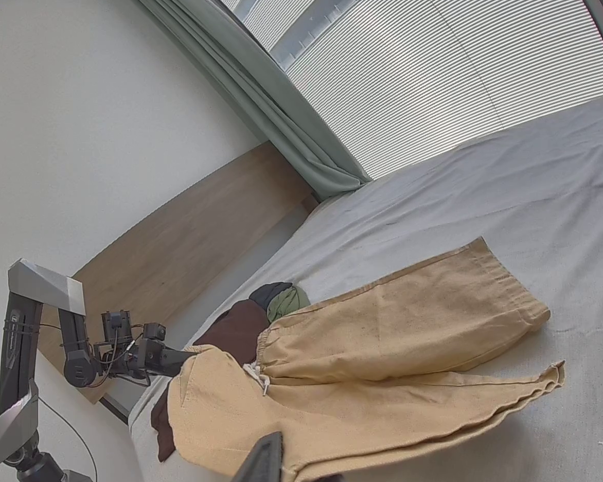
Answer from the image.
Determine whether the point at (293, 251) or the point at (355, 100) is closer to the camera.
the point at (293, 251)

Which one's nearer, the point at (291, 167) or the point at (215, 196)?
the point at (215, 196)

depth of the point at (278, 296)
around 2.2 feet

